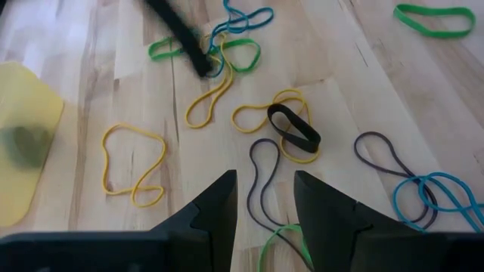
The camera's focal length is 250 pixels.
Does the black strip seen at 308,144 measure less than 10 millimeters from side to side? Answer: no
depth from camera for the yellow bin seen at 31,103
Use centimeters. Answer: approximately 28.7 centimeters
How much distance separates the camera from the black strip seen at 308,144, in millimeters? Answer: approximately 212 millimeters
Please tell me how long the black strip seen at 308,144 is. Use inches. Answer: approximately 2.4 inches
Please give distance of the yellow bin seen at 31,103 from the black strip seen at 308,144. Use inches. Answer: approximately 12.6 inches
